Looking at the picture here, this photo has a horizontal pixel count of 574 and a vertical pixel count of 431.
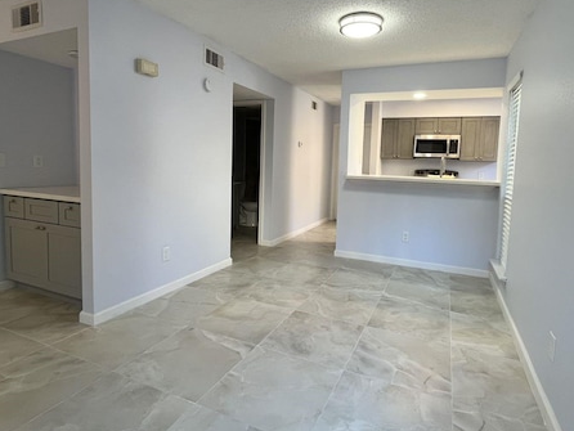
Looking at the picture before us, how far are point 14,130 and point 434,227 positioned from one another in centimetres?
458

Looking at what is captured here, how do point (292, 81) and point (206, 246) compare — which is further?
point (292, 81)

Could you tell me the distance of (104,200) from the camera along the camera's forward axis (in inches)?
101

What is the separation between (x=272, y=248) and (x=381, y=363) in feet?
9.79

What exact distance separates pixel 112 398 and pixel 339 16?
9.89 feet

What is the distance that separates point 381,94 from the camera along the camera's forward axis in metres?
4.08

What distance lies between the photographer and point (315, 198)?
6574 millimetres

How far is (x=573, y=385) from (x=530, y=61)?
2163mm

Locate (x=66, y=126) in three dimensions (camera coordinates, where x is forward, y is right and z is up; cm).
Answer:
(373, -242, 101)

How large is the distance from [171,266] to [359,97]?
3.07 m

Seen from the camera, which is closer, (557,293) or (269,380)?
(557,293)

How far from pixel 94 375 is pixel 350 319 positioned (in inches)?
69.4

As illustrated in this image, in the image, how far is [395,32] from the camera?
287 cm

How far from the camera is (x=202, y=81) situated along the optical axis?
10.9ft

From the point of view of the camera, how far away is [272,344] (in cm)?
240

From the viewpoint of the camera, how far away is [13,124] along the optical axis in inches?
127

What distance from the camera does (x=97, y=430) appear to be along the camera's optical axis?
5.48 ft

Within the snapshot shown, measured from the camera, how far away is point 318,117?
6240 mm

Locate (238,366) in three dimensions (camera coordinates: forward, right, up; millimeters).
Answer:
(2154, -286, -913)

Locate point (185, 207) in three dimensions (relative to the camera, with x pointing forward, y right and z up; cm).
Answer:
(338, -100, 10)

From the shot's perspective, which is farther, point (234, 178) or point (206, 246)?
point (234, 178)

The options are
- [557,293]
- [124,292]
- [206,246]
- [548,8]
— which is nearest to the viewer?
[557,293]

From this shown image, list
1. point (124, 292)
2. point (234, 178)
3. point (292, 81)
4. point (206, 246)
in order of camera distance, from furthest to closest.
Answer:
point (234, 178) > point (292, 81) > point (206, 246) > point (124, 292)
